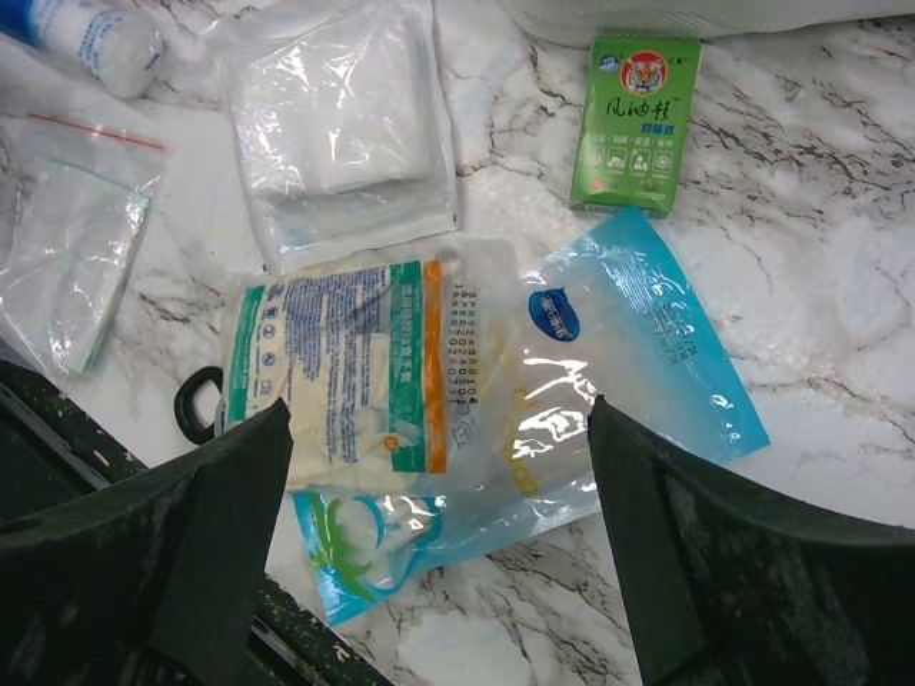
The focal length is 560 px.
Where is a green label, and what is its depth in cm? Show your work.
Position in the image: (639, 77)
Edges: (622, 206), (648, 39)
Apparent size = √((648 - 622)² + (206 - 39)²) = 169 px
True size ≈ 5.6 cm
Depth = focal length · true size / apparent size = 560 · 5.6 / 169 = 18.6 cm
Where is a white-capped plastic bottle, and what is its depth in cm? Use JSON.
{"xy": [93, 36], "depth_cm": 23.1}
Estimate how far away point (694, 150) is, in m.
0.20
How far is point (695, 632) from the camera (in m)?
0.08
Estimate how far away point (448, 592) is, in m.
0.23
